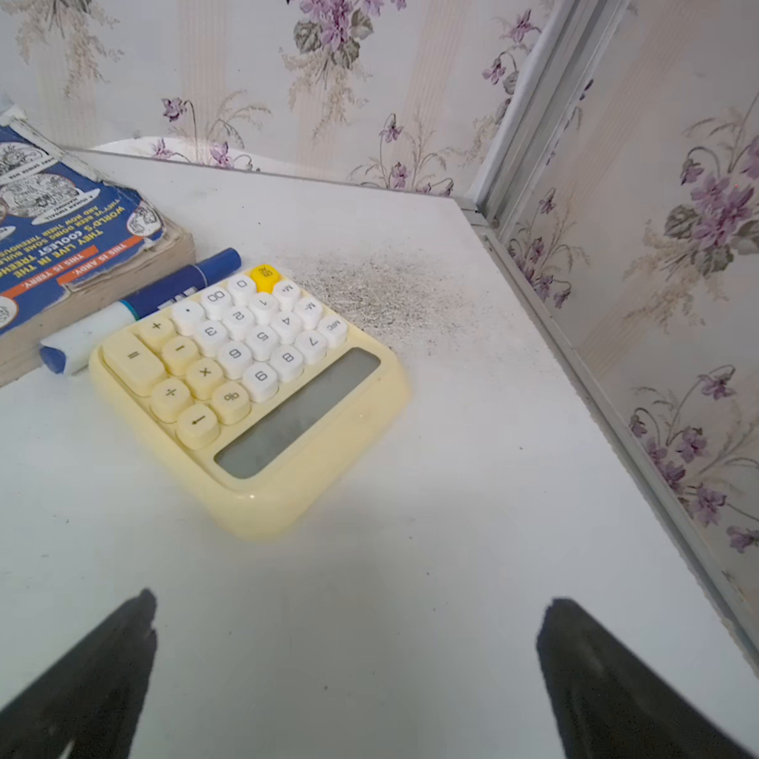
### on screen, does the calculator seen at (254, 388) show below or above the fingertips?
above

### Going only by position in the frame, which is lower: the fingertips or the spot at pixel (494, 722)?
the spot at pixel (494, 722)

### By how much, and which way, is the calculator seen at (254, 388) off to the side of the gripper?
4.4 cm left

